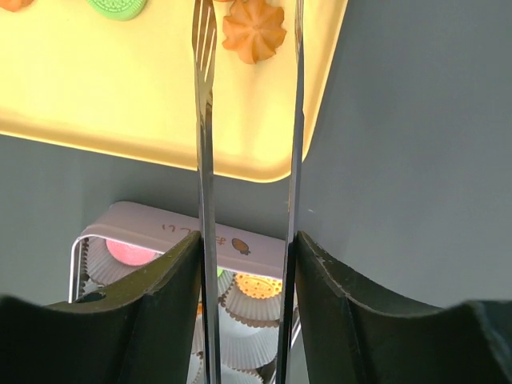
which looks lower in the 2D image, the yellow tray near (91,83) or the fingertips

The fingertips

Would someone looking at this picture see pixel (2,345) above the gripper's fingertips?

No

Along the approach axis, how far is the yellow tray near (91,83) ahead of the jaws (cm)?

~13.3 centimetres

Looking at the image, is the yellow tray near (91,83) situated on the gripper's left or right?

Left

